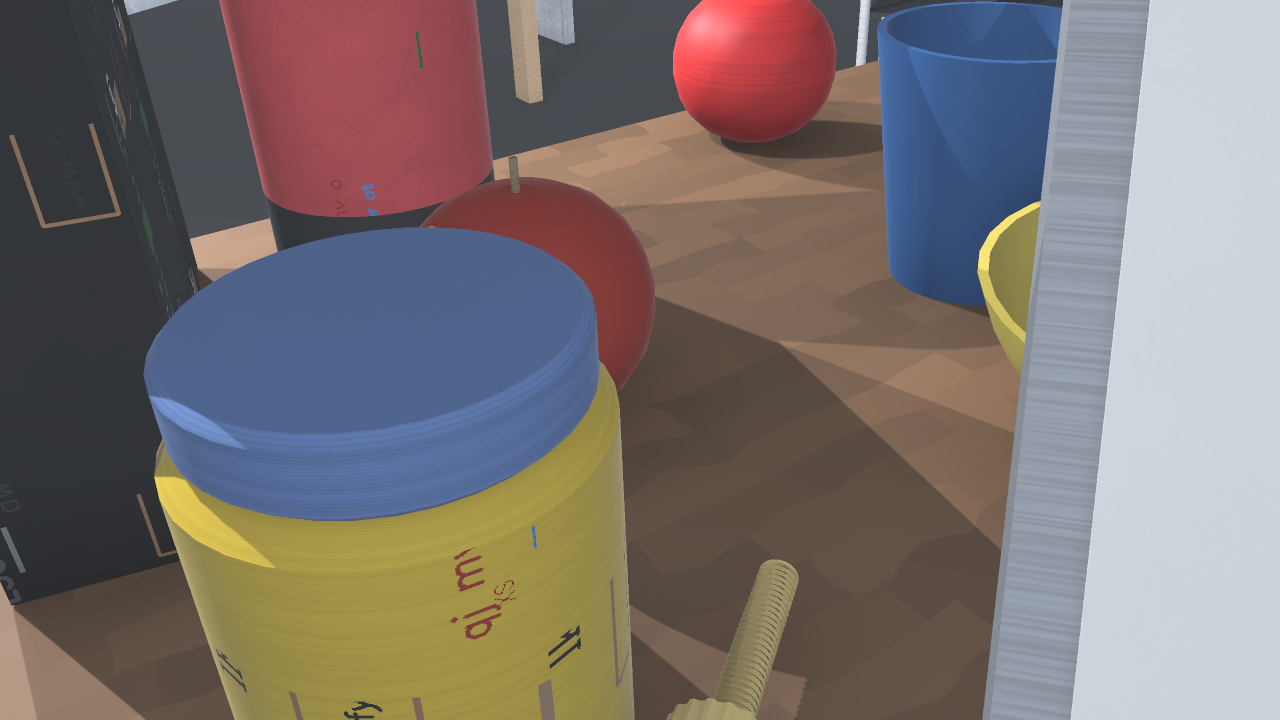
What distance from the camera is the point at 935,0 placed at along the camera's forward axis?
1747mm

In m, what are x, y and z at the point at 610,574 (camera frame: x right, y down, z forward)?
(-0.005, 0.037, 0.180)

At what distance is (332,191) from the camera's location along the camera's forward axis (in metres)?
0.370

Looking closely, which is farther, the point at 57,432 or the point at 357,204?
the point at 357,204

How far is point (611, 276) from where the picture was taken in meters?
0.295

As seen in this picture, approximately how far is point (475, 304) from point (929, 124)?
23.3 cm

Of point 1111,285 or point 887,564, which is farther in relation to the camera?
point 887,564

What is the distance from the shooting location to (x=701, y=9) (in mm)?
510

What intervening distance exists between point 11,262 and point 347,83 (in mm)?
145

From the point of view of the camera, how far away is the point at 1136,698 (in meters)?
0.123

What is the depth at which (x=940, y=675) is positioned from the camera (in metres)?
0.240

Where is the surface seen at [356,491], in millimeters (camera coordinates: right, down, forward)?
(-38, 18, 143)

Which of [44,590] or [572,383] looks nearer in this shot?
[572,383]

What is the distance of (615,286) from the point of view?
29.6cm

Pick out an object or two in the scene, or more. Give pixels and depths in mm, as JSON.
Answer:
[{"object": "bolt", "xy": [749, 649], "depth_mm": 227}]

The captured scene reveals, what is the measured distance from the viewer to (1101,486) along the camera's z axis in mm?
125

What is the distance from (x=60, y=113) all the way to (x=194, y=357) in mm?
96

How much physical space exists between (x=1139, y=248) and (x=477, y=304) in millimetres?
96
